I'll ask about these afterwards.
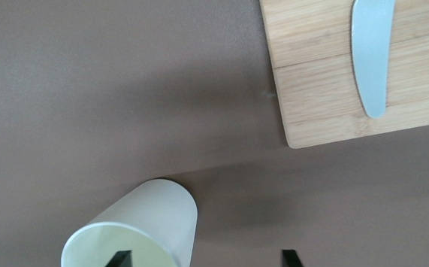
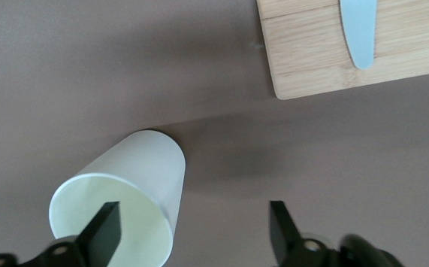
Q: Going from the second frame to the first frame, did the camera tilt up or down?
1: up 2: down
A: 1: up
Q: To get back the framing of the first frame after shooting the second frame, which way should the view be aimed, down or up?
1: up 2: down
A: 1: up
